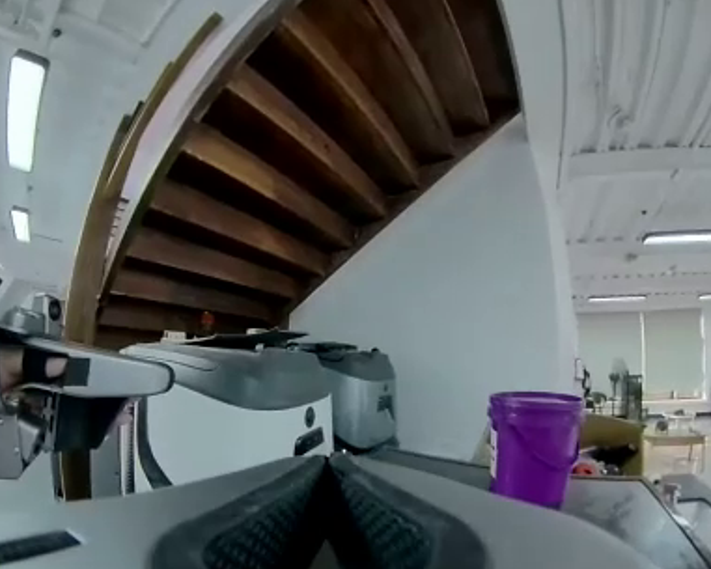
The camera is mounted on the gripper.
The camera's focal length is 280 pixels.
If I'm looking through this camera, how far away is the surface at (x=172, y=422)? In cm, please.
46.5 cm.

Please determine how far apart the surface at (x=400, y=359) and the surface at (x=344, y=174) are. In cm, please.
They're about 106.5 cm apart.

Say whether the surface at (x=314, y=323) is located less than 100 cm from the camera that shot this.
no

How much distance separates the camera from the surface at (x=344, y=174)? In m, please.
1.392 m or so.

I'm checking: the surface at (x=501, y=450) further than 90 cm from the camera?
no

